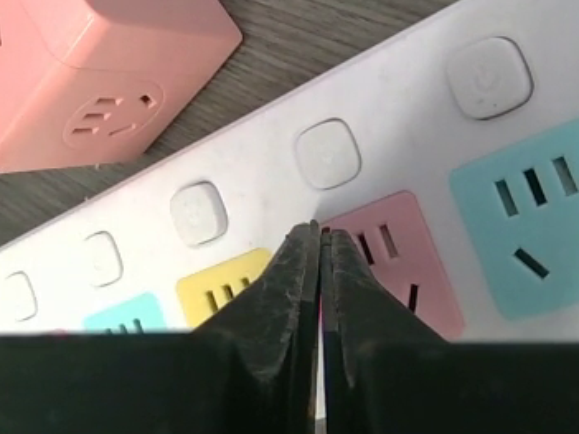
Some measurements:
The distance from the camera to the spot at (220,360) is 3.8 cm.
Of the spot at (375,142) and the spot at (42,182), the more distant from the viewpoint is the spot at (42,182).
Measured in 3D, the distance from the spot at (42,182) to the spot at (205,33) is 11.0 cm.
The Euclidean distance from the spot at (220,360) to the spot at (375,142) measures 11.0 cm.
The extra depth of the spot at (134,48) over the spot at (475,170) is 2.9 cm.
